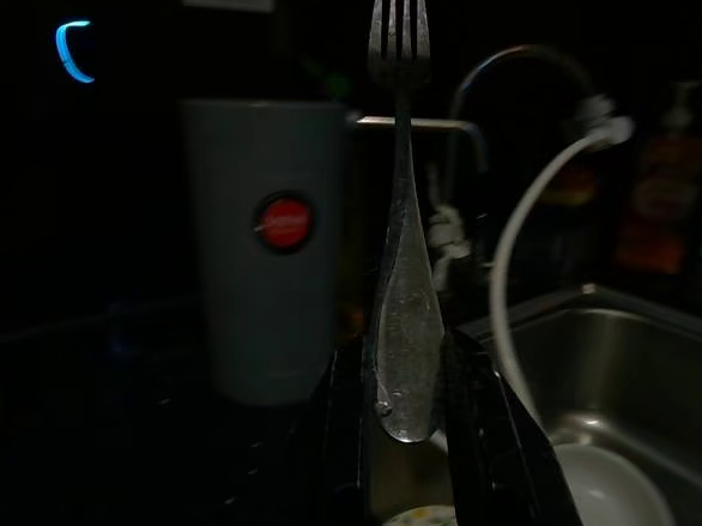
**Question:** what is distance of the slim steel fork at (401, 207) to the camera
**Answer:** About 4.7 in.

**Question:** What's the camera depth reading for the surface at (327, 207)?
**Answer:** About 15.6 in.

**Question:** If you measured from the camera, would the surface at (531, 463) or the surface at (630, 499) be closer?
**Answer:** The surface at (531, 463).

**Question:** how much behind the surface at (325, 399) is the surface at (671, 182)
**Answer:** About 23.8 in.

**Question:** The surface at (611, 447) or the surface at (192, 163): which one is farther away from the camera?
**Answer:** The surface at (611, 447).

